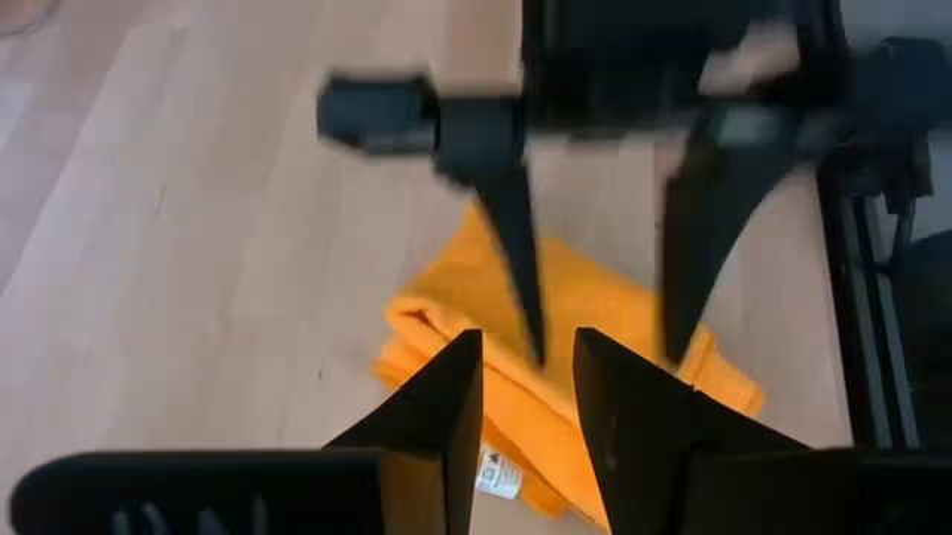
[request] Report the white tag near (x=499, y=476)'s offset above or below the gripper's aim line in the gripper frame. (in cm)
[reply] Down 11.7 centimetres.
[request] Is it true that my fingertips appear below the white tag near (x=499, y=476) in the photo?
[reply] No.
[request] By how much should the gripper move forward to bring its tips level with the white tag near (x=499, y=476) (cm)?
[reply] 8.9 centimetres.
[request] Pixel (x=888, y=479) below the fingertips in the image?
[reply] Yes.
